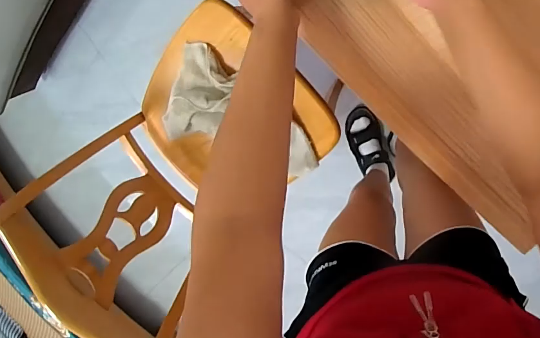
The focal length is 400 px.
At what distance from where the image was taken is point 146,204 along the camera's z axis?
2.956 feet

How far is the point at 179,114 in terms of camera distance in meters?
0.889

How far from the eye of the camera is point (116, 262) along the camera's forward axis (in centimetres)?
75.7

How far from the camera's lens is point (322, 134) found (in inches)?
34.29

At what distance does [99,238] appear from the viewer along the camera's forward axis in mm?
768

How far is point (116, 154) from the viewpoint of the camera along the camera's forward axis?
2.317 meters

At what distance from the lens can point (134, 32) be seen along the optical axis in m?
1.416

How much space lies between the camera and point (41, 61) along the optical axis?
1.267m
